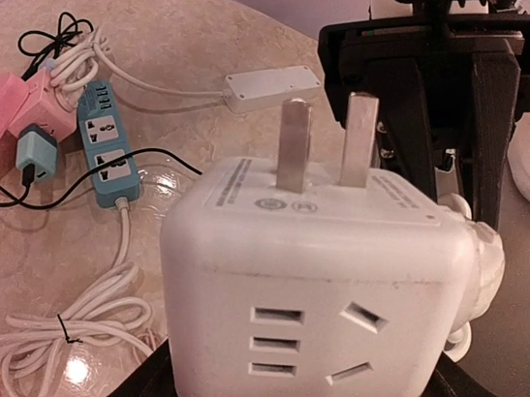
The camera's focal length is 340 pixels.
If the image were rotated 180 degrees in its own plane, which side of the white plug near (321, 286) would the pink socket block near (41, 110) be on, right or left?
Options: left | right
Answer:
right
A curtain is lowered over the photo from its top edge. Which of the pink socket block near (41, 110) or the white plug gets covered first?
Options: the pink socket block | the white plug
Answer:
the pink socket block
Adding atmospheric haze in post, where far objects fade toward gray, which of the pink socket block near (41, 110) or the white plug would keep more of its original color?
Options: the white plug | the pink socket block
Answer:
the white plug
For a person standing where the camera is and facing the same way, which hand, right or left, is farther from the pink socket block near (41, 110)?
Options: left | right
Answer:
right
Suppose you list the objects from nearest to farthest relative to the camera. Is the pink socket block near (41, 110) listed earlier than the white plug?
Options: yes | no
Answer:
no
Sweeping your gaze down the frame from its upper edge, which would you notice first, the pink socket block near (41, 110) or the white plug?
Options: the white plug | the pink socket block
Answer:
the pink socket block
